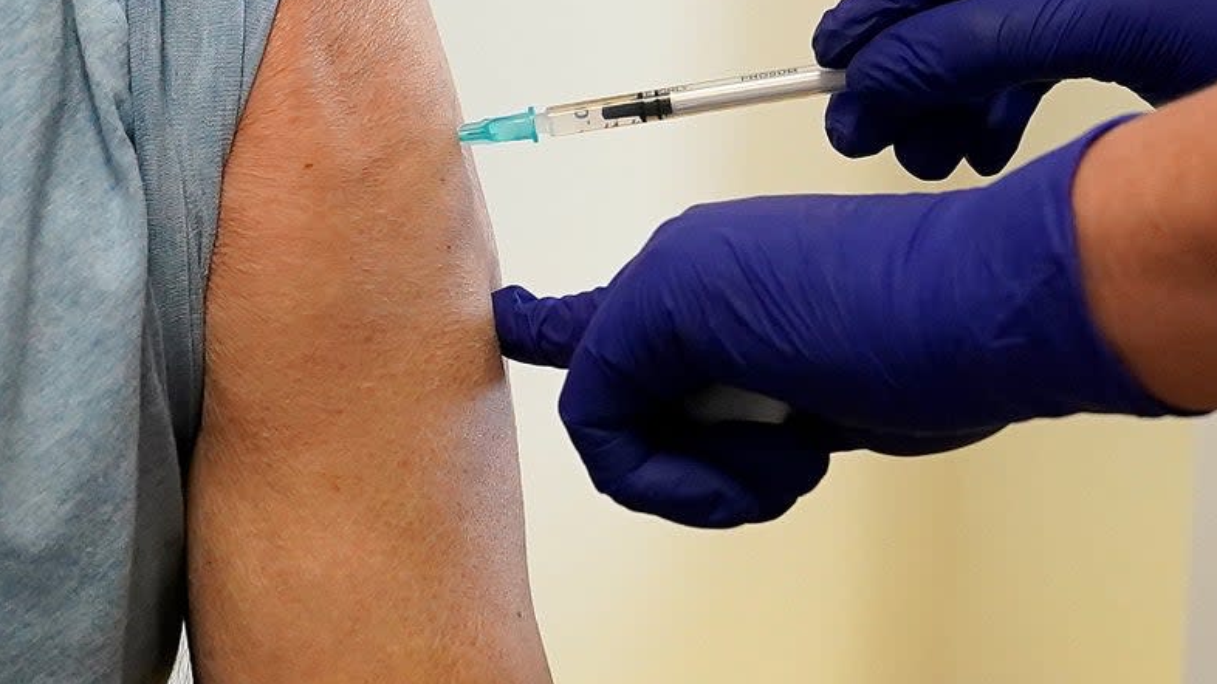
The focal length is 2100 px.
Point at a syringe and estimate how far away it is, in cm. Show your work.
Position in the image: (655, 104)
Endpoints: (459, 135), (846, 75)
Apparent size = √((846 − 459)² + (135 − 75)²) = 392 px
Physical size ≈ 10.9 cm
Distance = focal length × physical size ÷ apparent size = 2100 × 10.9 ÷ 392 = 58.4 cm
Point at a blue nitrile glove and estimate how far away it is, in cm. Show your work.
Position in the image: (824, 336)
Endpoints: (510, 356), (1081, 290)
Apparent size = √((1081 − 510)² + (356 − 290)²) = 575 px
Physical size ≈ 14.2 cm
Distance = focal length × physical size ÷ apparent size = 2100 × 14.2 ÷ 575 = 51.9 cm
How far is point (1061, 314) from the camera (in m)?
0.465
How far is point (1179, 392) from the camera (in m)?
0.453
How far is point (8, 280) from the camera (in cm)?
50.4
